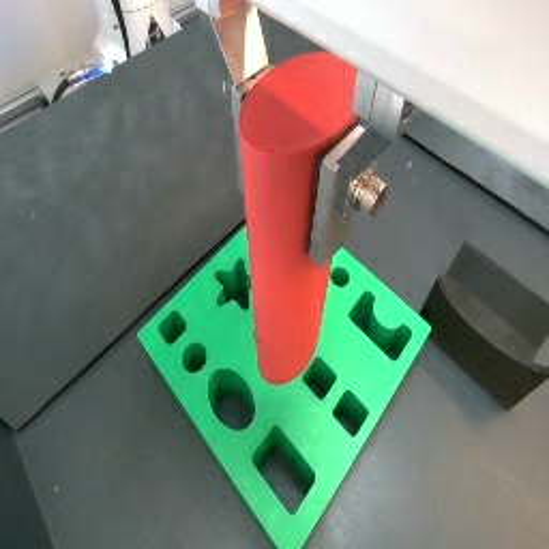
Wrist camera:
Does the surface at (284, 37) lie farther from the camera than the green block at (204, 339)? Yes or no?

Yes.

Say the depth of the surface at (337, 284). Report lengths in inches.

Depth: 16.5 in.

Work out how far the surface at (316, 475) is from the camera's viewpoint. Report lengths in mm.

It's roughly 299 mm from the lens.

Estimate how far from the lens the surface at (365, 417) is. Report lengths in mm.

I'd estimate 332 mm.

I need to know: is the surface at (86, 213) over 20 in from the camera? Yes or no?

No.

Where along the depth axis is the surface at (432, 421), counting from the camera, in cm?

Approximately 36.6 cm.

